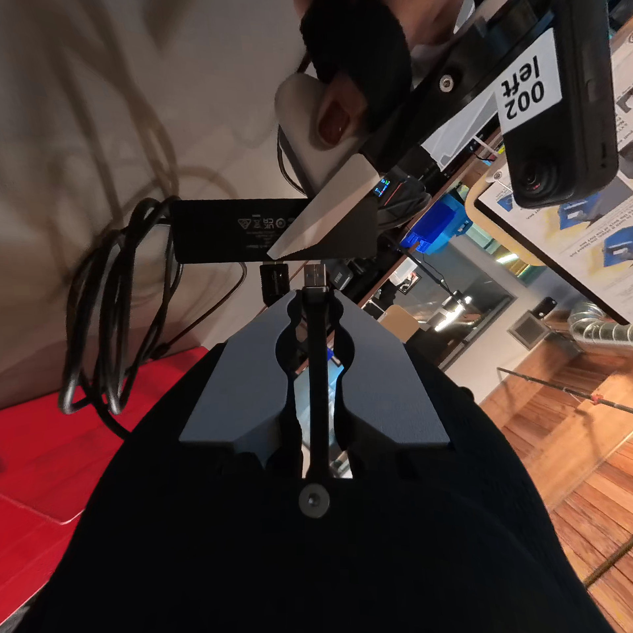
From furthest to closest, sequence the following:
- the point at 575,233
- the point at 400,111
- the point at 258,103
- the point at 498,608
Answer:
1. the point at 575,233
2. the point at 258,103
3. the point at 400,111
4. the point at 498,608

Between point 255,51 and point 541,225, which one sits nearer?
point 255,51

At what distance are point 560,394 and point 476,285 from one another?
1677 millimetres

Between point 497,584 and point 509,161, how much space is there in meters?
0.20

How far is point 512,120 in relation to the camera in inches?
5.99

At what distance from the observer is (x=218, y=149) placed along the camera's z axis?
0.18 meters

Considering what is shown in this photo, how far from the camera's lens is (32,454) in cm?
18.8

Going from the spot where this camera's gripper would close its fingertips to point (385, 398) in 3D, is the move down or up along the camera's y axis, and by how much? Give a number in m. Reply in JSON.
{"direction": "down", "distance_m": 0.037}

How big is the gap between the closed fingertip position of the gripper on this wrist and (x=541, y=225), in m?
0.56

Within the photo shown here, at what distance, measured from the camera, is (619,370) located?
2.50 metres

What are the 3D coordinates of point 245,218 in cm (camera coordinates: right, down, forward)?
(-3.6, -5.0, 13.6)

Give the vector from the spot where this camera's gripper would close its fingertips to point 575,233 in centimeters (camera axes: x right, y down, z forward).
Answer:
(47.6, -13.8, 33.5)

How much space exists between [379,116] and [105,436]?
29.9cm

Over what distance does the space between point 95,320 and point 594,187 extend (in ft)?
1.09

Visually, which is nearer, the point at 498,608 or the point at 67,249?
the point at 498,608

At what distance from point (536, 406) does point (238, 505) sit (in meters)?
4.58

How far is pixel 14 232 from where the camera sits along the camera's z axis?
12.8cm

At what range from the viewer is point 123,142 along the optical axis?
135 millimetres

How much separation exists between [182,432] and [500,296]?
467.1cm

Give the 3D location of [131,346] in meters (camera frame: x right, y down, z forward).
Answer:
(-0.195, 0.032, 0.279)

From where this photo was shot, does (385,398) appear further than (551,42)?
No

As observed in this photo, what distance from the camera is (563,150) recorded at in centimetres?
13.4

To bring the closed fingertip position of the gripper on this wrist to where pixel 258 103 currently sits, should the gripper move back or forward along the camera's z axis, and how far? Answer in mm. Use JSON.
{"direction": "forward", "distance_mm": 29}

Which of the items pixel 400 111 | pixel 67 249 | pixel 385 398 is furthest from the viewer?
pixel 67 249

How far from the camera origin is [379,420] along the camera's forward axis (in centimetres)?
6.9

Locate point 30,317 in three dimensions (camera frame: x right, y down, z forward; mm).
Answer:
(-179, 1, 167)

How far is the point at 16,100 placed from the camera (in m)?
0.10
